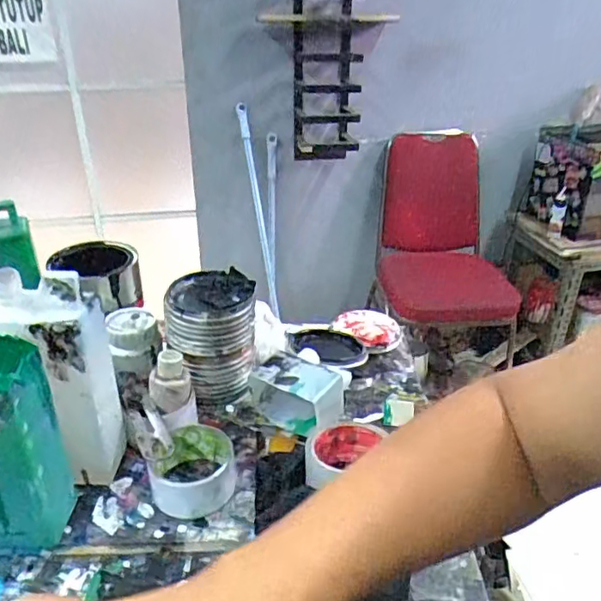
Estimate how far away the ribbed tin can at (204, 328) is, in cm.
69.1
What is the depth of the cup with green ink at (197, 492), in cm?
57.1
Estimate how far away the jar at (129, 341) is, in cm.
68.2
